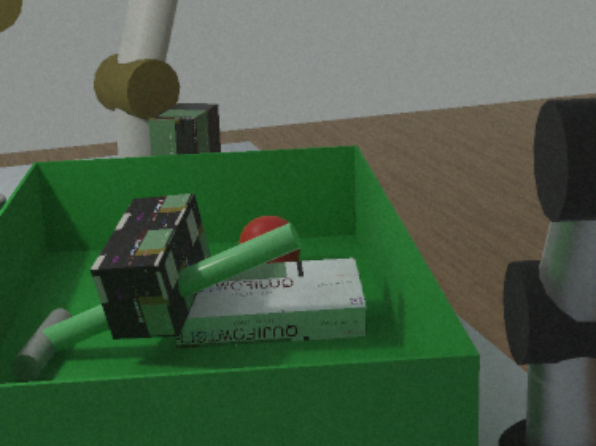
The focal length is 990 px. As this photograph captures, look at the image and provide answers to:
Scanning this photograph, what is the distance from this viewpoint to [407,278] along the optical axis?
0.905 meters

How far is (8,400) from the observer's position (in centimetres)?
65.0

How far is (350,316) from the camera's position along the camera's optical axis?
3.154ft

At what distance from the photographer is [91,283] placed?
1.137 meters

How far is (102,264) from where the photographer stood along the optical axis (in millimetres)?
886

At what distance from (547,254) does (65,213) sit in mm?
744

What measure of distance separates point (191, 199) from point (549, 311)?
42.5cm

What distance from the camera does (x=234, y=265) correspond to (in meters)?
0.904

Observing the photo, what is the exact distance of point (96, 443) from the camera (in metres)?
0.665

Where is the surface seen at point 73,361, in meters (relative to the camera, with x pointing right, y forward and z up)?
(-0.214, 0.946, -0.132)

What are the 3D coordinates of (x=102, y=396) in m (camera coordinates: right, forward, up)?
(-0.129, 0.654, -0.114)

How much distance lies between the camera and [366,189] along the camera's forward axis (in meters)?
1.146

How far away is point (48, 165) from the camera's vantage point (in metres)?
1.208

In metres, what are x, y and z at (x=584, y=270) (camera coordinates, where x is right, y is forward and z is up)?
(0.178, 0.615, -0.030)
